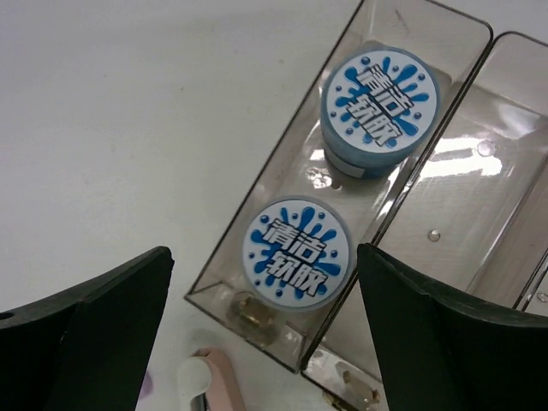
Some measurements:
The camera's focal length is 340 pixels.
In the gripper's forward direction, the gap from the tips to the tray near (451,43) measures 177 millimetres.
The off-center distance of the tray near (451,43) from the gripper centerline is 139 millimetres right.
